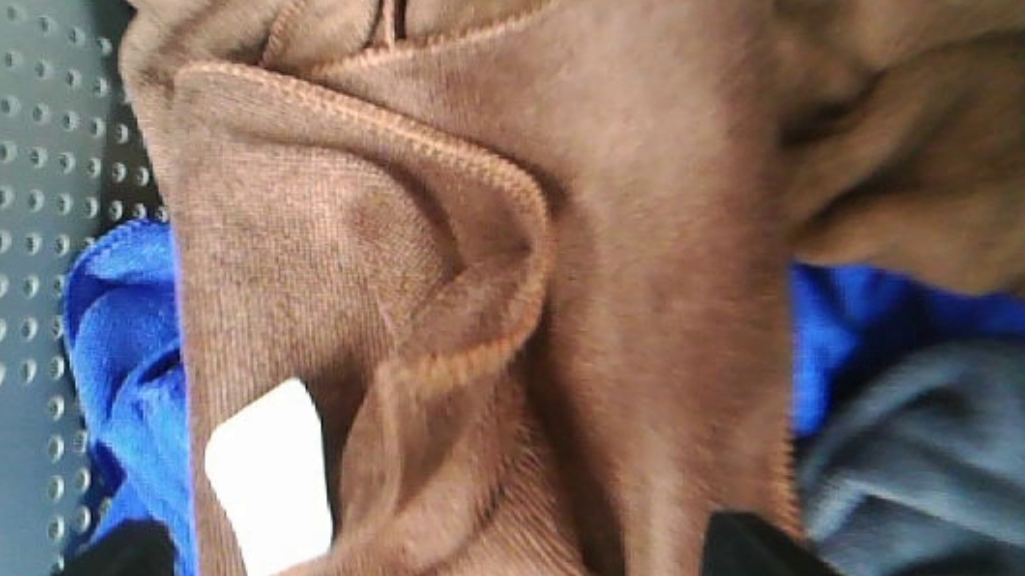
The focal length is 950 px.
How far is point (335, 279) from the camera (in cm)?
20.2
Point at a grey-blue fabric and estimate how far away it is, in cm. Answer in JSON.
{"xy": [940, 457], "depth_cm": 19.2}
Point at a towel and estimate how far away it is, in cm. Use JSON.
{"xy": [457, 300], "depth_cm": 18.8}
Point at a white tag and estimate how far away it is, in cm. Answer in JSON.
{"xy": [267, 478], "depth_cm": 18.3}
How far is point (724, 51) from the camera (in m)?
0.179
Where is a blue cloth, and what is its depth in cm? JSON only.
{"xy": [130, 358], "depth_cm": 23.0}
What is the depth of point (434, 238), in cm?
20.2
